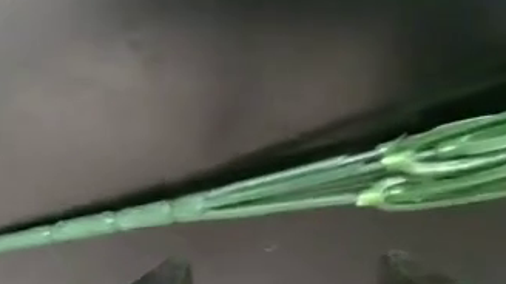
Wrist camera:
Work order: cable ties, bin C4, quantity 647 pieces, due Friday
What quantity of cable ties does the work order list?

The work order lists 647 pieces.

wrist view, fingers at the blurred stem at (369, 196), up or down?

up

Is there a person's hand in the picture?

No, none is visible.

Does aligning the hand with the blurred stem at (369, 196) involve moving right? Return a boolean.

true

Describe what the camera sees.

A long, thin green object with a shiny surface runs across the view, splitting into several strands toward the right. Behind it is a plain, dull grey-brown surface with a dark shadow. Two dark tips, probably the gripper's fingers, show at the bottom edge.

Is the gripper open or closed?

It looks open.

